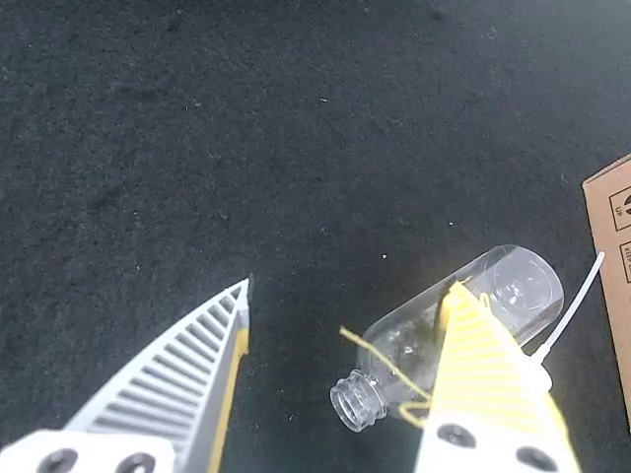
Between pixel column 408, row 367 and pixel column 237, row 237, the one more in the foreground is pixel column 408, row 367.
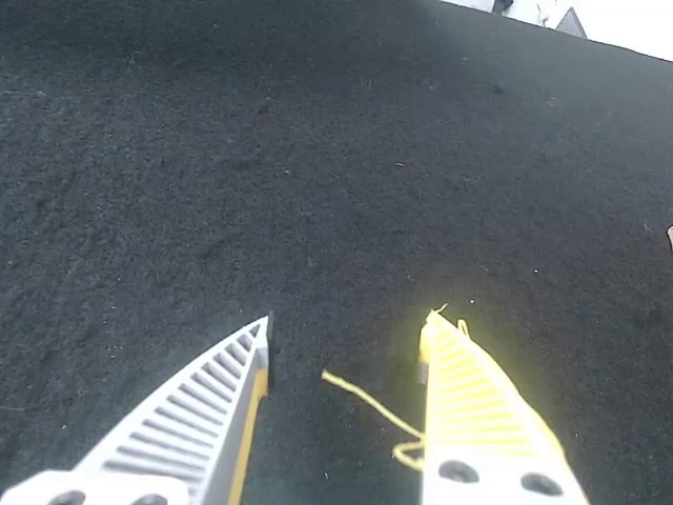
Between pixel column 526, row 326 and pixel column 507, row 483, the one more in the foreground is pixel column 507, row 483.
